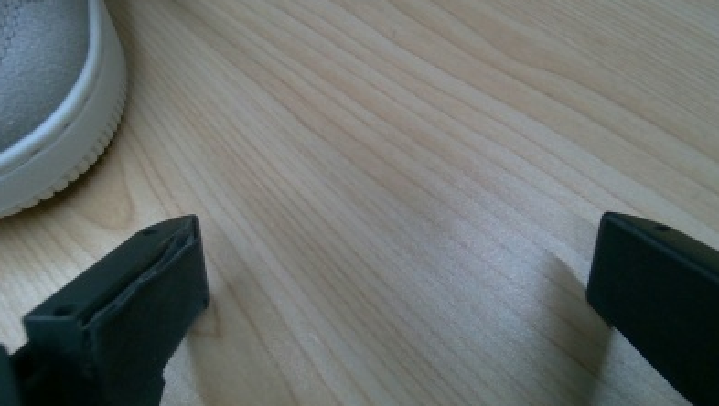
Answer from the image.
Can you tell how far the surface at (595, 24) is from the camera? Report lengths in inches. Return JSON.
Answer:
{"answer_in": 5.6}
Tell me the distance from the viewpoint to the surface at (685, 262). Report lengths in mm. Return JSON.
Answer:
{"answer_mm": 63}
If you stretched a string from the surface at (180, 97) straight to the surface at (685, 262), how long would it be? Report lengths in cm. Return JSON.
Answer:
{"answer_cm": 13.4}
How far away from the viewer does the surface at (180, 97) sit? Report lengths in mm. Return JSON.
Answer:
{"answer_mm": 126}
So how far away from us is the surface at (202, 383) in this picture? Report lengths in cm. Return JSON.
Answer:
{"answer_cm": 8.9}
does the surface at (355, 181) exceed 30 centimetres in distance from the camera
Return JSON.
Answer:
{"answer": false}
